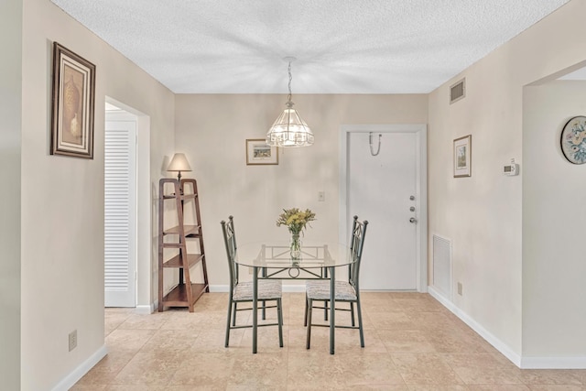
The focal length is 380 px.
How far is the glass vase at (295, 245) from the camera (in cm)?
313.3
